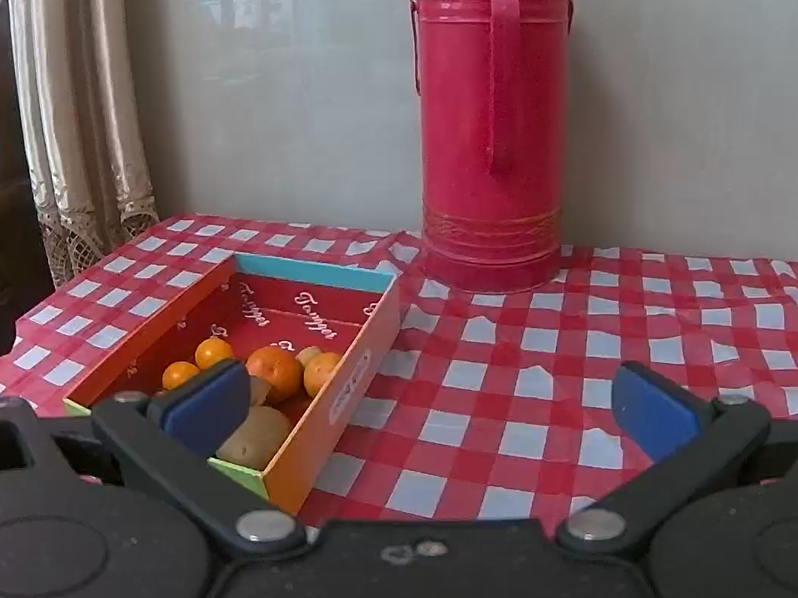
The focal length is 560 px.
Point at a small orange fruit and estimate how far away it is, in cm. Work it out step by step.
Pixel: (278, 366)
Edges: (260, 347), (292, 395)
Apparent span = √((292 − 260)² + (395 − 347)²) = 58 px
Actual span ≈ 4.3 cm
Depth = focal length × actual span ÷ apparent span = 560 × 4.3 ÷ 58 = 41.5 cm
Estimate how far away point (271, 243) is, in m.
0.670
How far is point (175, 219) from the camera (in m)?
0.747
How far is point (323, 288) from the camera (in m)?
0.499
